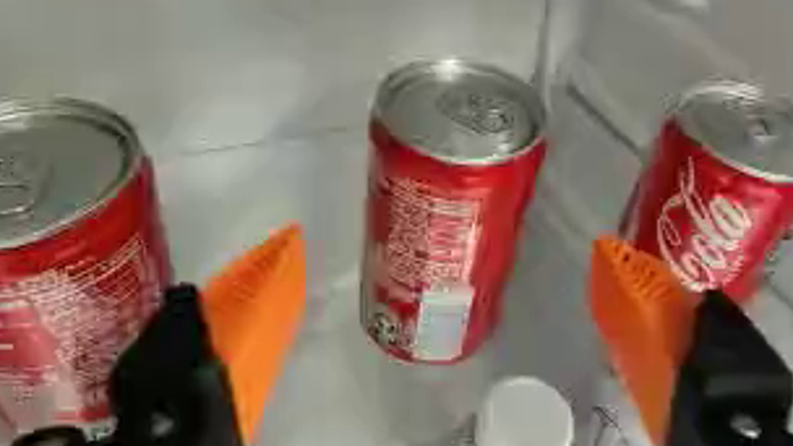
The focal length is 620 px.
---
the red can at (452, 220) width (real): 5.1 cm
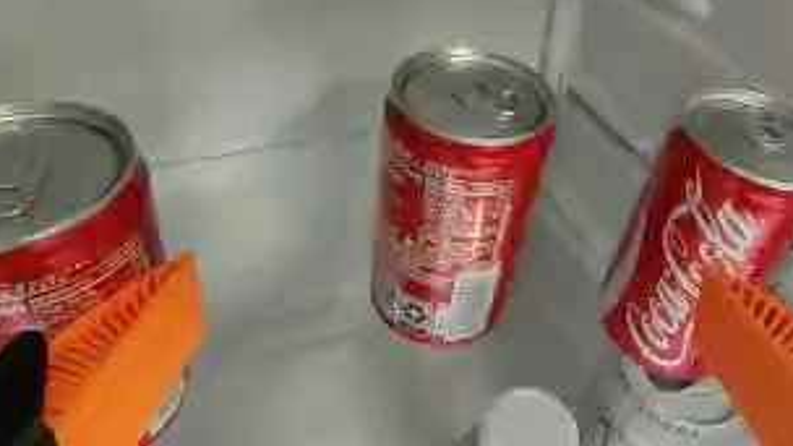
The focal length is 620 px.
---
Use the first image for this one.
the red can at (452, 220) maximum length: 11.0 cm
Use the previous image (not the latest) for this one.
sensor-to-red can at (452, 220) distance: 18.9 cm
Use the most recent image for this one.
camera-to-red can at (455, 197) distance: 18.5 cm
